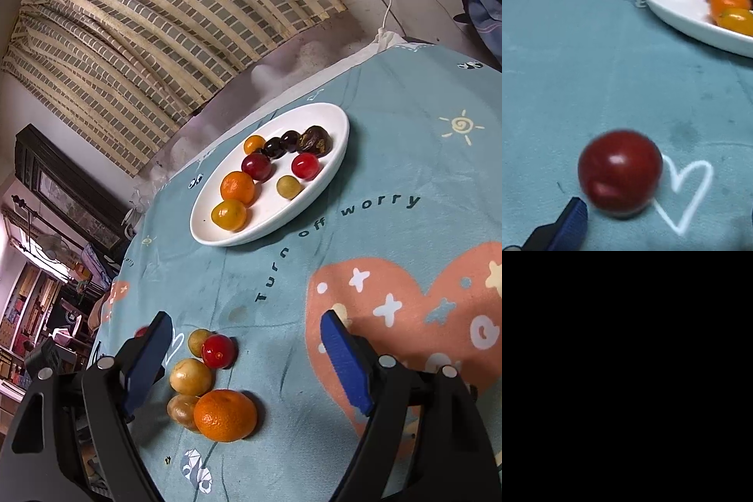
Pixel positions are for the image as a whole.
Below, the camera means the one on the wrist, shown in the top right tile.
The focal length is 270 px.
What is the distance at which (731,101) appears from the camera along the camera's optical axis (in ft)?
0.62

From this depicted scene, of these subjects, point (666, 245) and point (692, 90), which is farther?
point (692, 90)

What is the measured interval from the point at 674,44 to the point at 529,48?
0.458 ft

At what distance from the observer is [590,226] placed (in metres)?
0.13

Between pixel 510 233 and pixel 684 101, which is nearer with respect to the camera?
pixel 510 233

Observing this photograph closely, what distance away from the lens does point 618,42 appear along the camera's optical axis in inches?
9.63

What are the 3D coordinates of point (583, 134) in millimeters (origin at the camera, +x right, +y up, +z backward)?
(-28, -5, -167)

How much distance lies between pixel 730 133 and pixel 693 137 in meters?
0.03

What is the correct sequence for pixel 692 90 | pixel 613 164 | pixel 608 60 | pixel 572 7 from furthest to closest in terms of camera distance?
pixel 572 7, pixel 608 60, pixel 692 90, pixel 613 164

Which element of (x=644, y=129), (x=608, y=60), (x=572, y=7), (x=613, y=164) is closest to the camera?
(x=613, y=164)

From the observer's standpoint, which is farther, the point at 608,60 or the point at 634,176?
the point at 608,60

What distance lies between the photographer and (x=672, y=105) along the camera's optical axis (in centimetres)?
18.6

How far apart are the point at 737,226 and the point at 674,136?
69mm

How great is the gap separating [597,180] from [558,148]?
0.174ft

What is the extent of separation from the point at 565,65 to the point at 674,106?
99 mm

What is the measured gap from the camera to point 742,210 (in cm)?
13.0

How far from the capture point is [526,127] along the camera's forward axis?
16.9 cm

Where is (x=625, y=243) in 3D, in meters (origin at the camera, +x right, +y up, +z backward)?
(-0.002, -0.057, -0.120)

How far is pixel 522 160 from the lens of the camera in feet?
0.50

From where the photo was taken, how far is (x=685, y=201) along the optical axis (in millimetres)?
136

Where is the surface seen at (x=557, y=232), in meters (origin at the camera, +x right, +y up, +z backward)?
(-0.026, -0.037, -0.087)

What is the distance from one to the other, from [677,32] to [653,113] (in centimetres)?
12.4

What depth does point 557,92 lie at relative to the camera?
19.5cm
